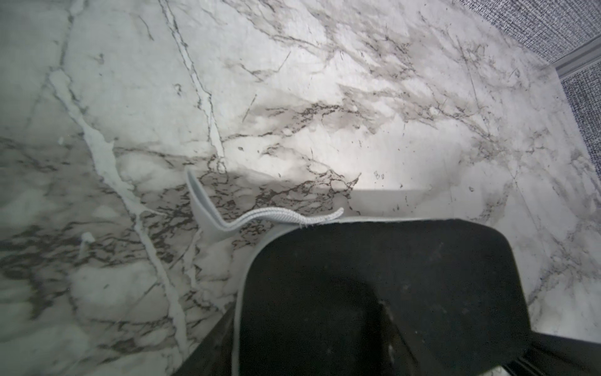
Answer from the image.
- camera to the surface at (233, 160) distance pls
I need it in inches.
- 4.5 inches
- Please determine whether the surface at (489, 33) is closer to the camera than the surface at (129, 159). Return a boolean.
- false
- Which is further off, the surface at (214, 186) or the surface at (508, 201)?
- the surface at (508, 201)
